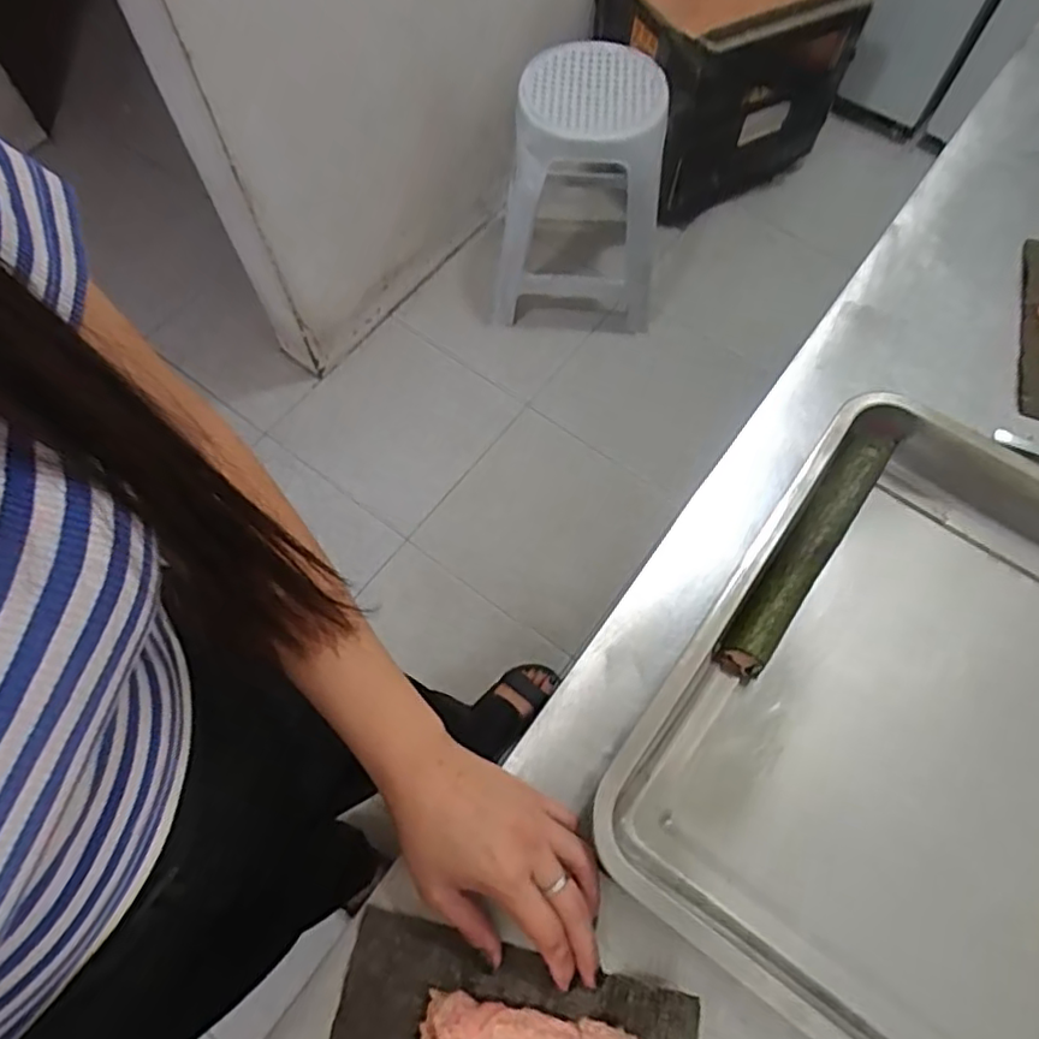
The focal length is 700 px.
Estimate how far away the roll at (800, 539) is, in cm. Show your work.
Edge pixels: (884, 421), (728, 674)
Physical size ≈ 21.0 cm
Apparent size = sqrt((884 - 728)^2 + (674 - 421)^2) = 297 px
Depth = focal length * physical size / apparent size = 700 * 21.0 / 297 = 49.5 cm
